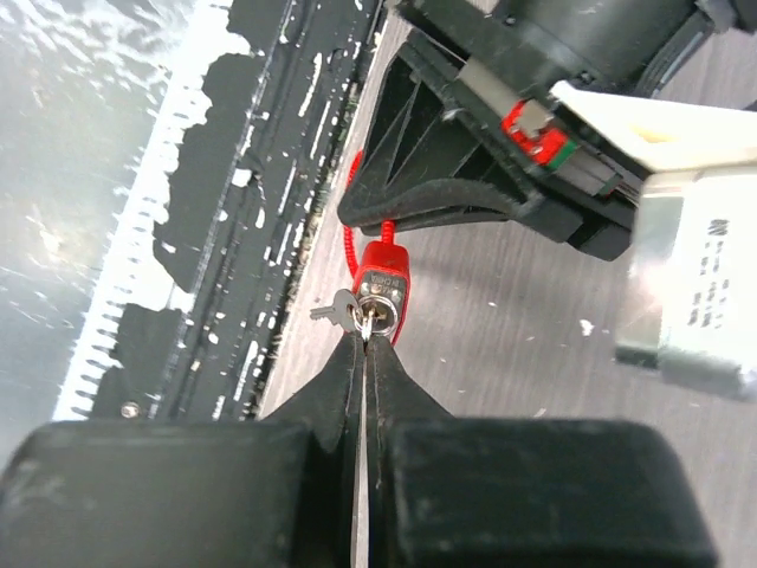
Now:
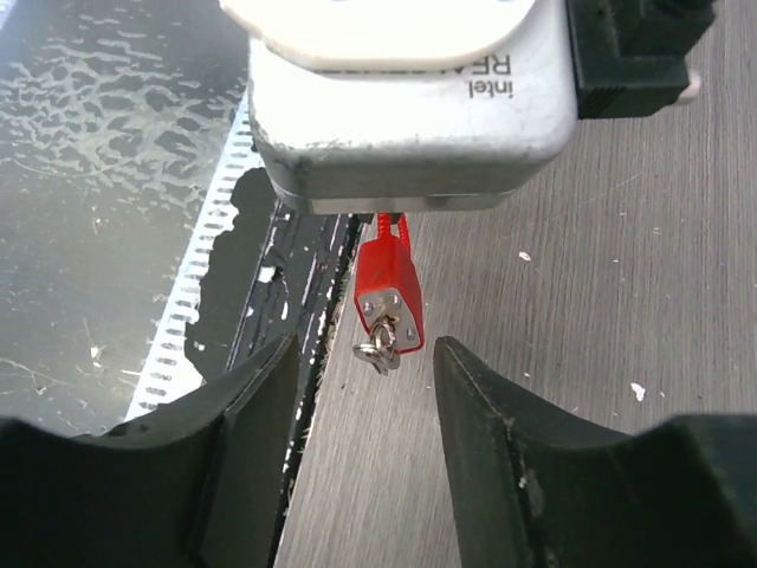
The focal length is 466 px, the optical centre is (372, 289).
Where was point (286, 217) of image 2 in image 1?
[265, 116]
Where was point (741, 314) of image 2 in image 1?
hidden
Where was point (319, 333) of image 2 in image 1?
[296, 245]
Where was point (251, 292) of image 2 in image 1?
[225, 196]
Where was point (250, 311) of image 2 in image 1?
[223, 216]
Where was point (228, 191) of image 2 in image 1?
[200, 76]
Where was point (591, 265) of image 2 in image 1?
hidden
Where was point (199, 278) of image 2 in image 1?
[168, 175]
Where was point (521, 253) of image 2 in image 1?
hidden
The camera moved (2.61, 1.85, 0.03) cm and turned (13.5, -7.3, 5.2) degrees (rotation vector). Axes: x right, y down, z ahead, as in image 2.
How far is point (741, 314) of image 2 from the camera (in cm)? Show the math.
Match in image 1: hidden, so can't triangulate
Estimated depth ≈ 27.3 cm
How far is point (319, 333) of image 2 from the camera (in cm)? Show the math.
Match in image 1: (296, 245)
Lens distortion: small
With the camera's turn undone = (296, 245) rotated by (-13.5, 7.3, -5.2) degrees = (357, 360)
Disparity in x = 357 - 319 = 38 px
Pixels from centre = 357 - 372 = -15 px
Depth = (focal length * move right - pixels from centre * move ahead) / disparity = (466 * 2.61 - (-15) * 0.03) / 38 = (1216.26 - (-0.45)) / 38 = 1216.71 / 38 = 32.0 cm
